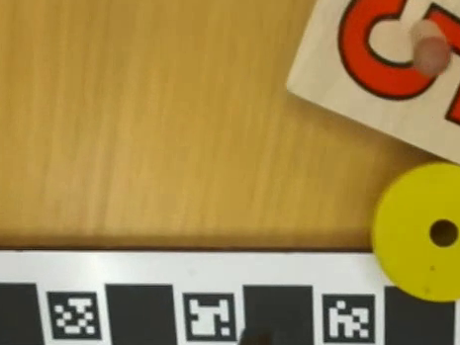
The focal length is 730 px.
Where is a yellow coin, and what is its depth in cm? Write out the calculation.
Location: (441, 237)
Endpoints: (442, 163), (442, 301)
Apparent span = 301 - 163 = 138 px
True span: about 3.6 cm
Distance from the camera = focal length * true span / apparent span = 730 * 3.6 / 138 = 19.0 cm
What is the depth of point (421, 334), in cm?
20.5
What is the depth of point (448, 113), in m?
0.181
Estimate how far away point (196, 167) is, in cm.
20.1
